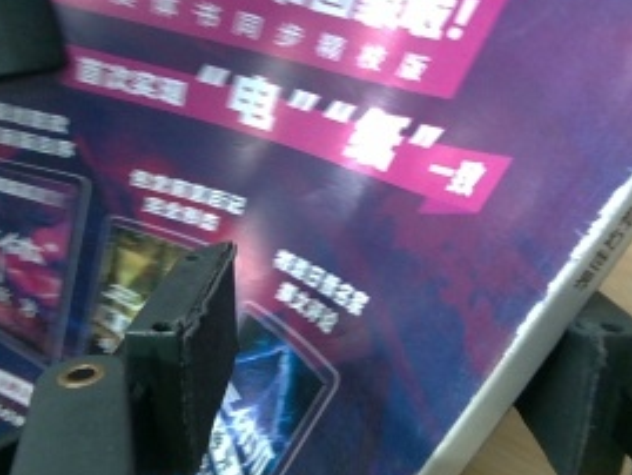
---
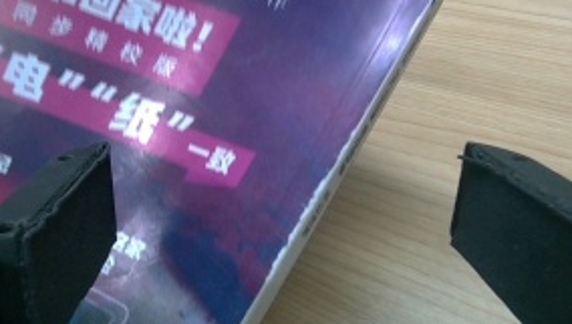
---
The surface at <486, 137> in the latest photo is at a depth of 7.2 inches.
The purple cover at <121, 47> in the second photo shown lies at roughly 4.5 inches from the camera.
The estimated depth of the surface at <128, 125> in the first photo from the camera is 5.2 inches.
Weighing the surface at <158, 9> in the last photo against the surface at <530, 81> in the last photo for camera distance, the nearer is the surface at <158, 9> in the last photo.
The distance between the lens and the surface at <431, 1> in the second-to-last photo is 4.1 inches.
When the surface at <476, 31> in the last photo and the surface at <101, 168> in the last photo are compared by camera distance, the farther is the surface at <476, 31> in the last photo.
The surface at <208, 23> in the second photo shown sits 4.6 inches from the camera.
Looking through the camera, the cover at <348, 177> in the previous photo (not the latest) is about 4.5 inches away.
